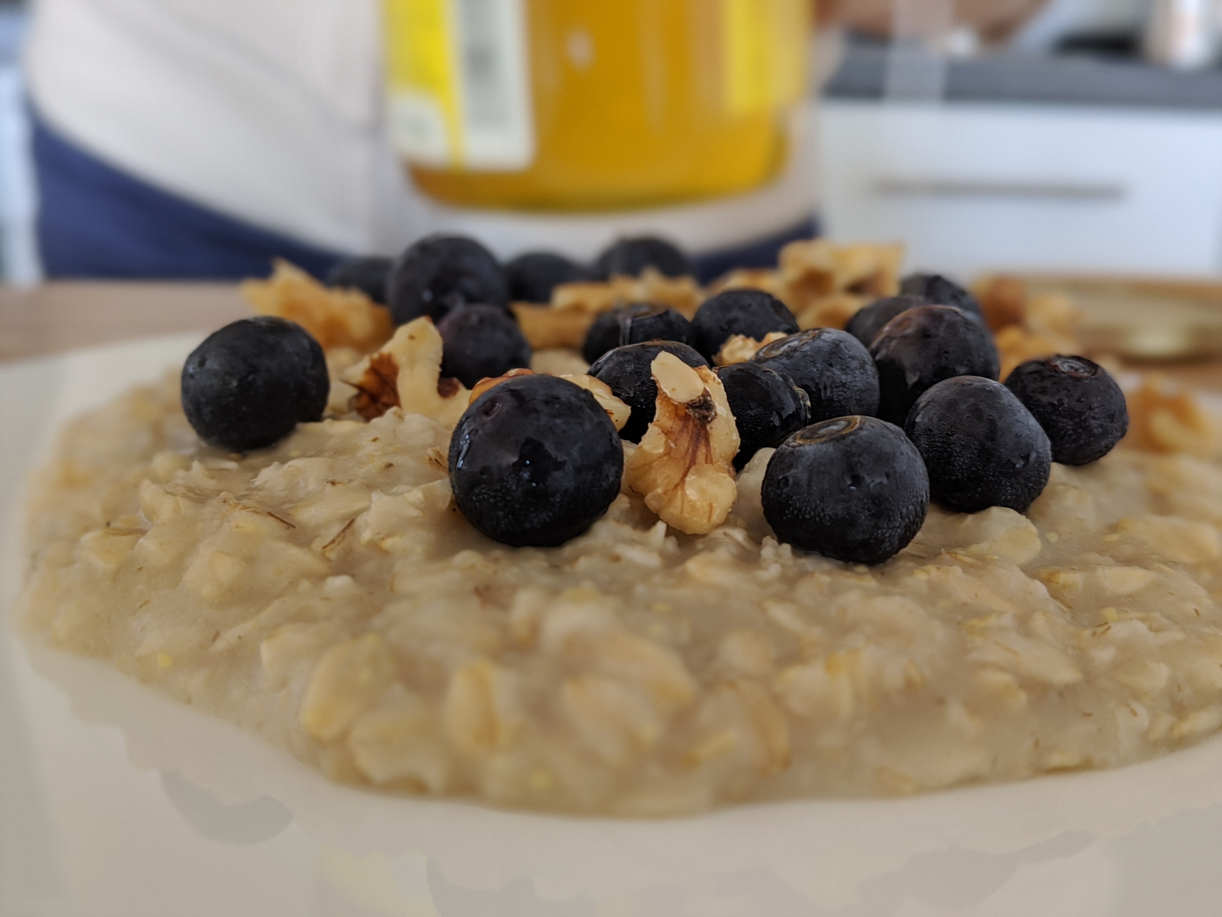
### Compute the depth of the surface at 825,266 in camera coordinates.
22.1 cm

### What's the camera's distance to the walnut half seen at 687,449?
15.8 cm

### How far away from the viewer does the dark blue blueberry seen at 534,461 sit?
15.0 cm

